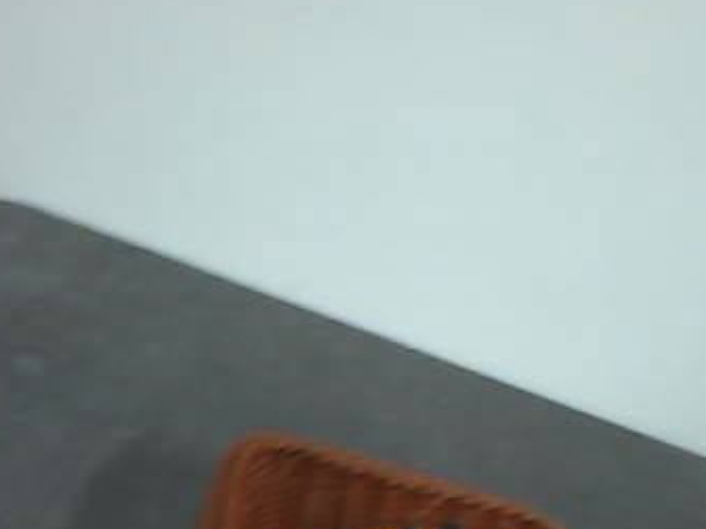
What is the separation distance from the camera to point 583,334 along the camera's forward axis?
789mm

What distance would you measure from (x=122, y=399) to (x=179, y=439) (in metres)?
0.046

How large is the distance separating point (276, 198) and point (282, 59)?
10.8 centimetres

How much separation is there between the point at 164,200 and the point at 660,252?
398 mm

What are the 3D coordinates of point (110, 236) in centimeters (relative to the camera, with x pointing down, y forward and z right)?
(-2.2, 79.7, -19.6)

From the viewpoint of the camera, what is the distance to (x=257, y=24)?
71.3 centimetres

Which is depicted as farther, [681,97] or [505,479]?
[681,97]

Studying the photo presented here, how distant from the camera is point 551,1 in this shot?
68.9cm

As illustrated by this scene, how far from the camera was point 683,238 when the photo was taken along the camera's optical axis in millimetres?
748

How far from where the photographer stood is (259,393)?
65.7 centimetres

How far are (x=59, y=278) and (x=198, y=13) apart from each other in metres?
0.215

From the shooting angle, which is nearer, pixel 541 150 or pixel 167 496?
pixel 167 496

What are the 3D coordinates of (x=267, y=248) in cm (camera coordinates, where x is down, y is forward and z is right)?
(-1.2, 78.3, -6.9)

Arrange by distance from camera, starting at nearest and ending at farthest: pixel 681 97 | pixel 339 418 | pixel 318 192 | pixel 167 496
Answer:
1. pixel 167 496
2. pixel 339 418
3. pixel 681 97
4. pixel 318 192

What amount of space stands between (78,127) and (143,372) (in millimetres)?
226

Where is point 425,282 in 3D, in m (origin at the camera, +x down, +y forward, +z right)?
(0.015, 0.782, 0.060)

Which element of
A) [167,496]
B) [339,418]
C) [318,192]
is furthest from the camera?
[318,192]

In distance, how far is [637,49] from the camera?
0.696m

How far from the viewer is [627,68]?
2.304ft

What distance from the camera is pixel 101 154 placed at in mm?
761

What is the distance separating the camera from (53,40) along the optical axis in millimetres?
729

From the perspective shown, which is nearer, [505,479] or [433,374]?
[505,479]

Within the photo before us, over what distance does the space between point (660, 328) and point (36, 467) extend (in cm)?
50.5
